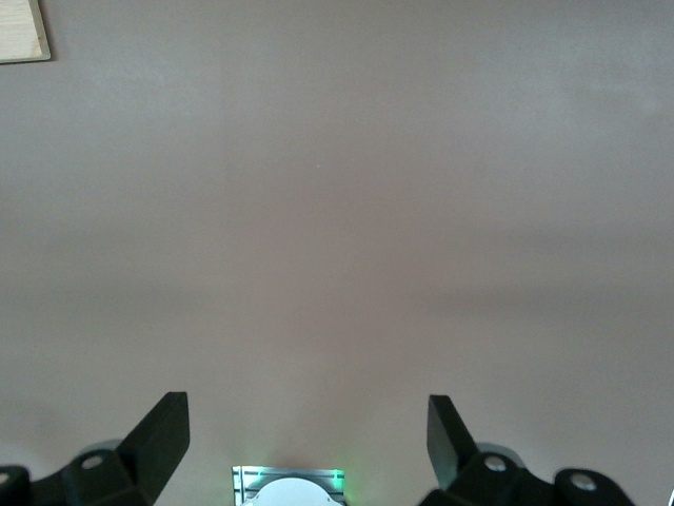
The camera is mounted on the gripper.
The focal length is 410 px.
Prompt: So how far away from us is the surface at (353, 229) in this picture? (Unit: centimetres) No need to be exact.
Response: around 59 cm

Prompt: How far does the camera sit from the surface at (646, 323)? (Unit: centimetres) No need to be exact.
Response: around 62 cm

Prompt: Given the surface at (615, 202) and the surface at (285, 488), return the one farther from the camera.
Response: the surface at (285, 488)

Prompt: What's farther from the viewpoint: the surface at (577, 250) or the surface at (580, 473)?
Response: the surface at (577, 250)

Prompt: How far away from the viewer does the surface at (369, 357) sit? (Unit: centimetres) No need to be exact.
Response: around 64 cm

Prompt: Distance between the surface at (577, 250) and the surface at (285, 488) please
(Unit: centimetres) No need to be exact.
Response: around 60 cm

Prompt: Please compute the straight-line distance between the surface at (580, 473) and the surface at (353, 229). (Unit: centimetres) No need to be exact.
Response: around 50 cm

